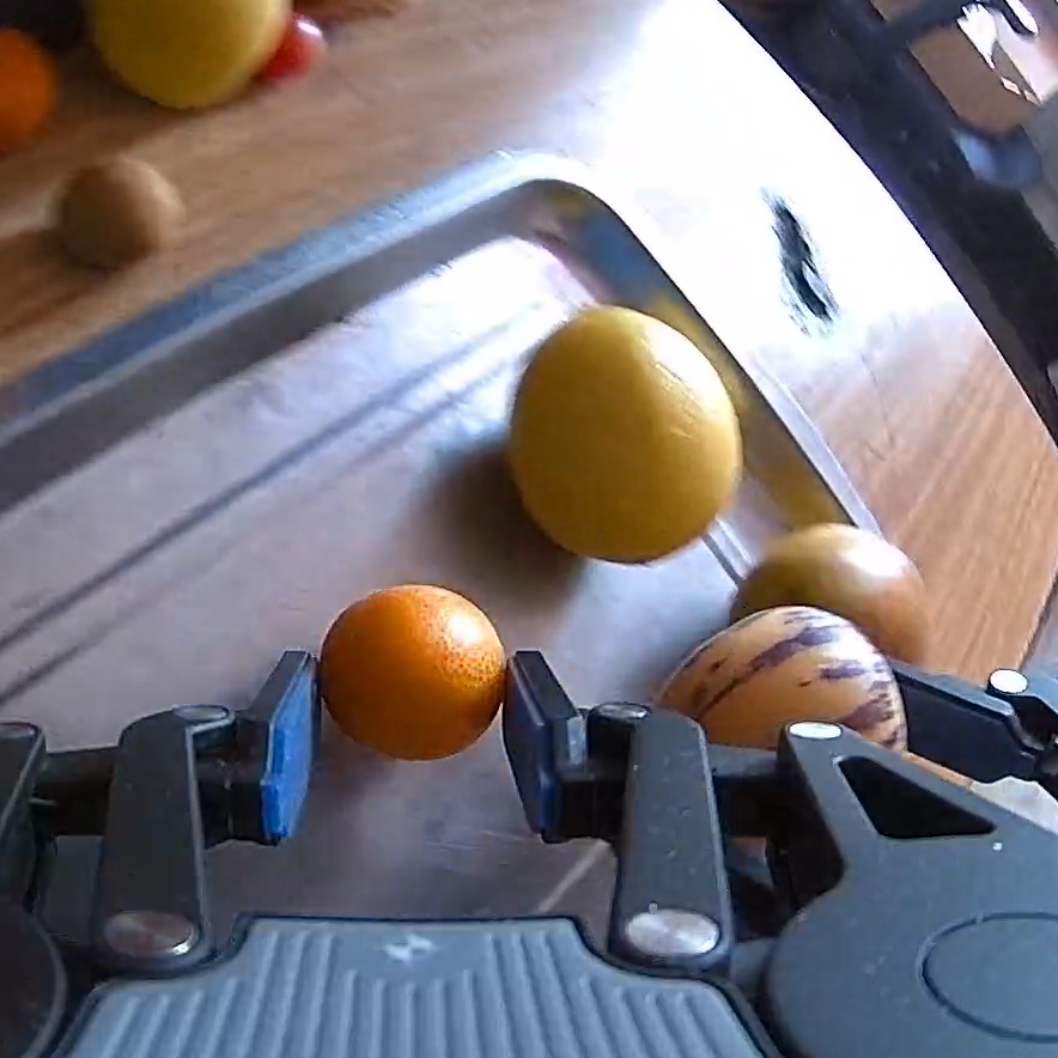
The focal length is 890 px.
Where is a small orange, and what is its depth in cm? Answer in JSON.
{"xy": [413, 660], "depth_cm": 14.3}
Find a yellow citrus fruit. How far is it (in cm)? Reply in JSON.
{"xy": [626, 444], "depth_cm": 19.0}
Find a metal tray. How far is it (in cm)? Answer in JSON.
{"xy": [114, 541], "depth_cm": 18.1}
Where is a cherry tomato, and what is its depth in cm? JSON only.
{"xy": [299, 49], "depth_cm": 24.2}
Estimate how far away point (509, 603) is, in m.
0.21
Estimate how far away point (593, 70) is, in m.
0.32
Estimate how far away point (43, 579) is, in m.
0.17
